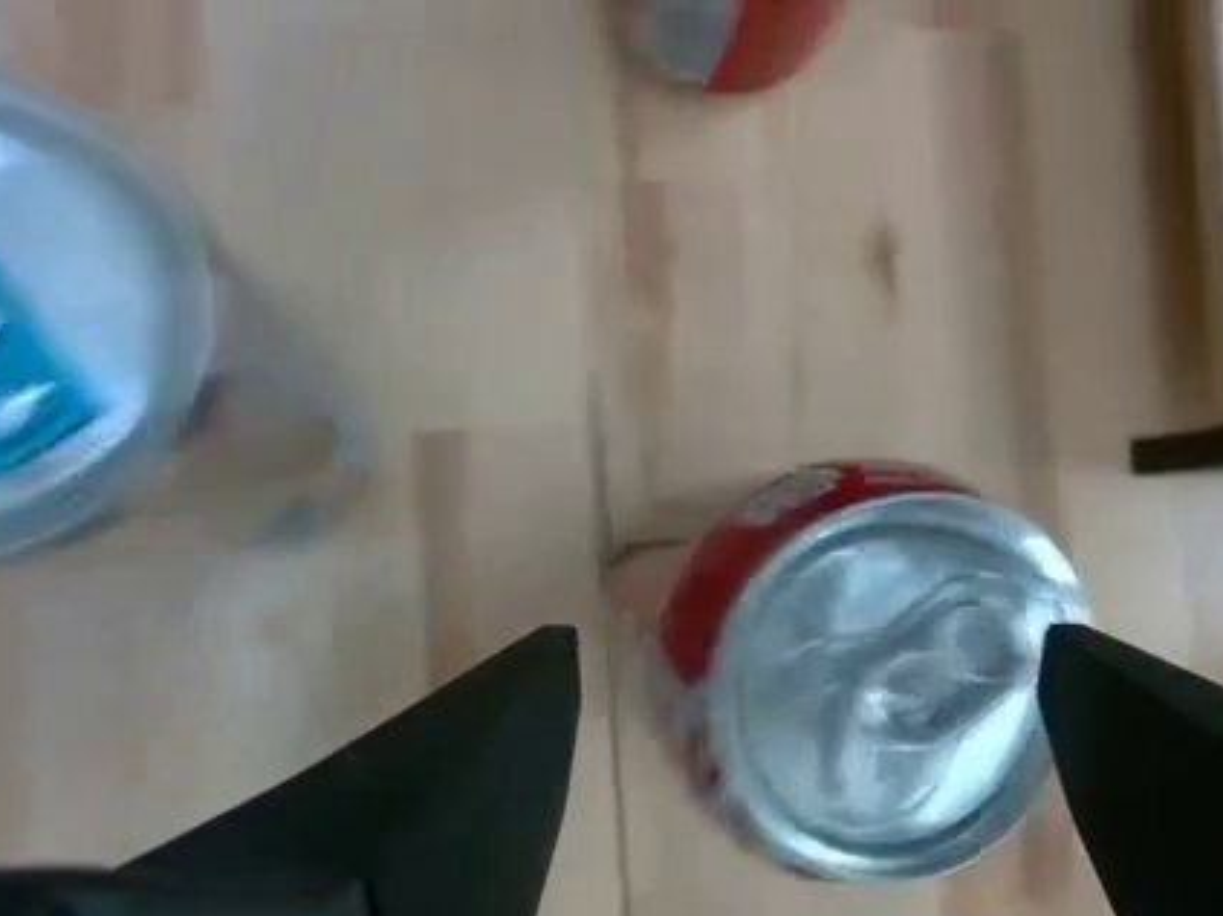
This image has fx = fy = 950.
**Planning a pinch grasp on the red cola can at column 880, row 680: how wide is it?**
6.1 centimeters

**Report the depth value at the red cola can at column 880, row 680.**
12.7 centimeters

